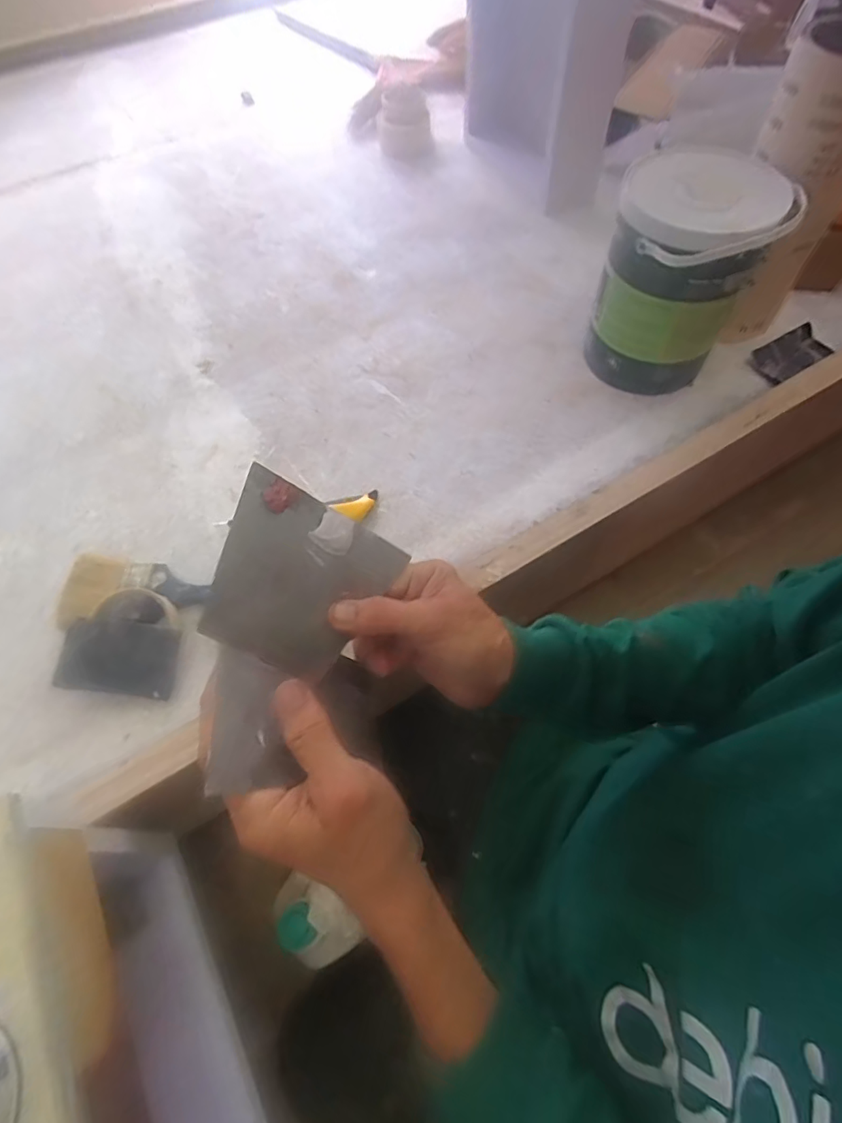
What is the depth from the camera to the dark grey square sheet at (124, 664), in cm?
52.3
